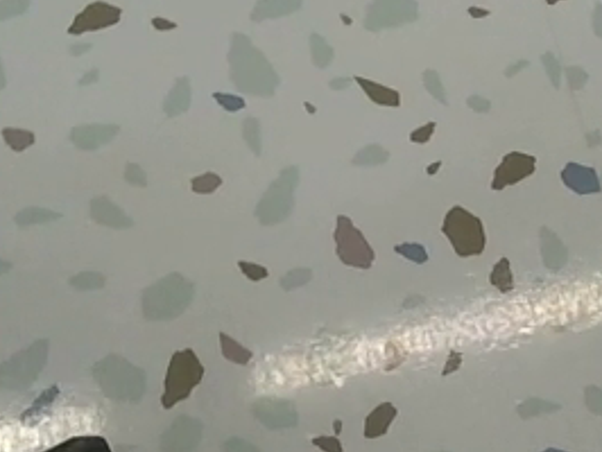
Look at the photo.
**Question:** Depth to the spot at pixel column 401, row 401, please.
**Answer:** Around 295 millimeters.

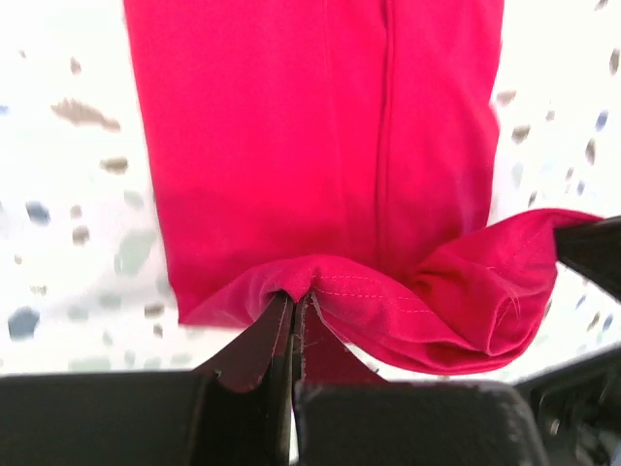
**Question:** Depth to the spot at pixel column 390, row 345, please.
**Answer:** Around 151 millimeters.

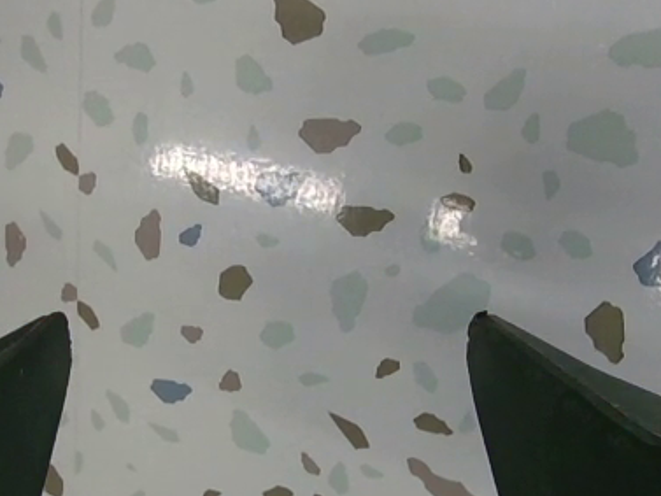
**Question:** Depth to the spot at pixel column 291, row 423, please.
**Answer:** Around 264 millimeters.

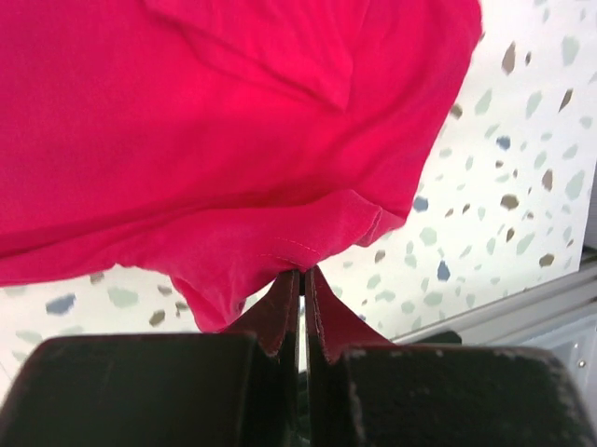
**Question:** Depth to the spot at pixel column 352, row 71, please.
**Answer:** Around 230 millimeters.

